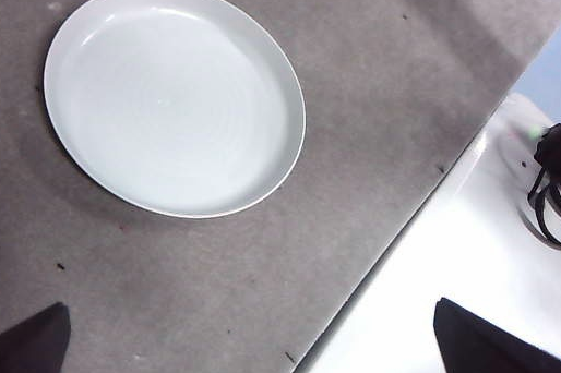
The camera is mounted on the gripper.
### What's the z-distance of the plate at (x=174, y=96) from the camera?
About 0.366 m.

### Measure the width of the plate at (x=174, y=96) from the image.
About 0.186 m.

